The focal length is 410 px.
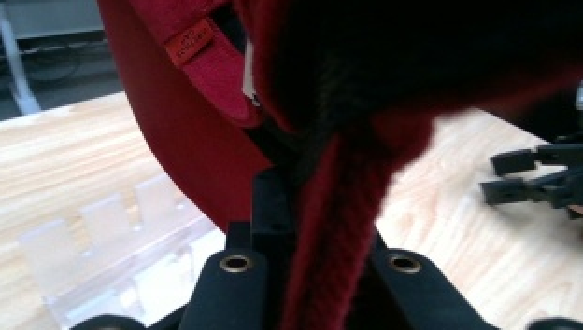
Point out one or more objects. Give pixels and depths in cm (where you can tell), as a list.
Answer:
- small red label (193, 41): 14.8 cm
- red fabric (327, 280)

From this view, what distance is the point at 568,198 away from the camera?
44.7 centimetres

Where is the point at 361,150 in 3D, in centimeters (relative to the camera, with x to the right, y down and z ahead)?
(1.0, -0.2, 6.0)

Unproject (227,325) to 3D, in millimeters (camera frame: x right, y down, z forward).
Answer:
(-9, 24, 58)

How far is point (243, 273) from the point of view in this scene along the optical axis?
0.231 ft

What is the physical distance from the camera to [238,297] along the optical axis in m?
0.064

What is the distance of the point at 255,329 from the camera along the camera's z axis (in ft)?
0.189

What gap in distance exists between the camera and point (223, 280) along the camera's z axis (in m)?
0.068

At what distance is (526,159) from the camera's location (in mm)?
517

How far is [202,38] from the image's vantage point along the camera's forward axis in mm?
148

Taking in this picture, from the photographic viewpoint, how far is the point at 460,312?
64 millimetres
